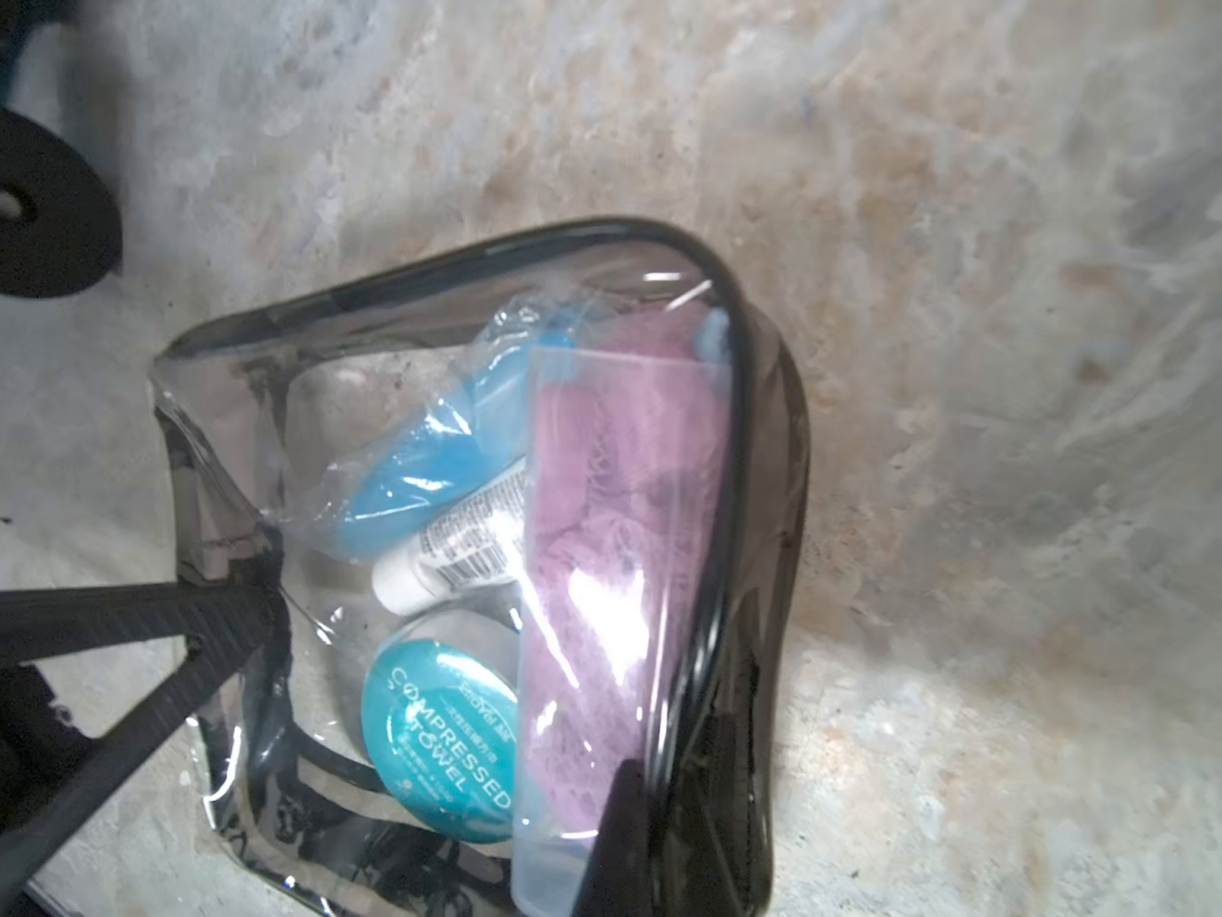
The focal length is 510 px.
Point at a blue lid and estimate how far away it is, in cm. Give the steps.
Position in the image: (440, 711)
Endpoints: (434, 828), (442, 643)
Size in pixels = √((442 - 434)² + (828 - 643)²) = 185 px
Real size ≈ 5.1 cm
Depth = focal length × real size / size in pixels = 510 × 5.1 / 185 = 14.1 cm
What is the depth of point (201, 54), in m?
0.179
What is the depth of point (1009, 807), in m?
0.119
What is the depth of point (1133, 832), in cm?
11.1
